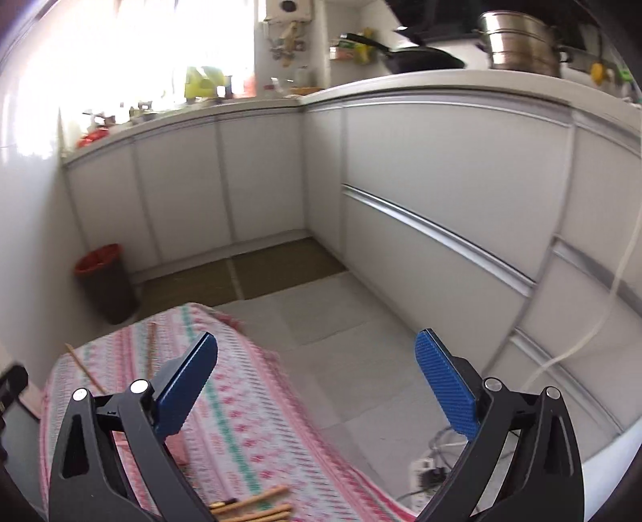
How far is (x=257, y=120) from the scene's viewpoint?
0.966 meters

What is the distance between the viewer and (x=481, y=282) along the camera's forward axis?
0.461 m

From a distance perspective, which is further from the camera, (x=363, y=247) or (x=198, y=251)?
(x=198, y=251)

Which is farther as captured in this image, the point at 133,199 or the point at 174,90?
the point at 174,90

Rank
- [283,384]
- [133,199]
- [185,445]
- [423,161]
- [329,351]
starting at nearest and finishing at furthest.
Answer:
[185,445], [283,384], [423,161], [329,351], [133,199]

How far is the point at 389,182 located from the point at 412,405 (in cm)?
64.2

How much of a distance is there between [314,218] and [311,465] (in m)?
1.121

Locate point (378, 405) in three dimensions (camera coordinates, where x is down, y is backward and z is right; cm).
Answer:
(38.8, -58.8, 17.5)

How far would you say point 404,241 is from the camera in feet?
2.243

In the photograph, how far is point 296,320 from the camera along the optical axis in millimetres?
894

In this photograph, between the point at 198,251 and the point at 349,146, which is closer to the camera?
the point at 349,146

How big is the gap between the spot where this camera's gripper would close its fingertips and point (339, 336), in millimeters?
723

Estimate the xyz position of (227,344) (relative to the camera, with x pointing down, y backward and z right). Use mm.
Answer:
(164, -472, -183)

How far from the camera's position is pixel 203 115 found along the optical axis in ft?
2.792

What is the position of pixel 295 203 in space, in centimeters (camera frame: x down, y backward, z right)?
(-32.4, -126.6, -10.5)

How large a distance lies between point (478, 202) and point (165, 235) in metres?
1.230

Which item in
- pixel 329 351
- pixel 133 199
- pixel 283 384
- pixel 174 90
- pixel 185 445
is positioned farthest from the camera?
pixel 174 90

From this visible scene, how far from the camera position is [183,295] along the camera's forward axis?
101.4 centimetres

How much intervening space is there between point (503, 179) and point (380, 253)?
19.81 inches

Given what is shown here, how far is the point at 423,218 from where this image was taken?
587 millimetres

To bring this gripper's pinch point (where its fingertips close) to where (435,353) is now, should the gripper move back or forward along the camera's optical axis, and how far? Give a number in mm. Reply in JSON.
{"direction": "back", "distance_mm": 44}

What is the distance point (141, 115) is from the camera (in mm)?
946

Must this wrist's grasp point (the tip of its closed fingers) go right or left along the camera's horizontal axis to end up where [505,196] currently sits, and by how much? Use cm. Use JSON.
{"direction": "right", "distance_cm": 36.1}

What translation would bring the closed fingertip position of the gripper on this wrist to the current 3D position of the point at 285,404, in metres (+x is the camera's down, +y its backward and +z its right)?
(0.192, -0.229, -0.051)

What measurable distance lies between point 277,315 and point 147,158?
0.895 metres

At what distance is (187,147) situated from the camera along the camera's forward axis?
0.890 meters

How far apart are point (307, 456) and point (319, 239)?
1.089m
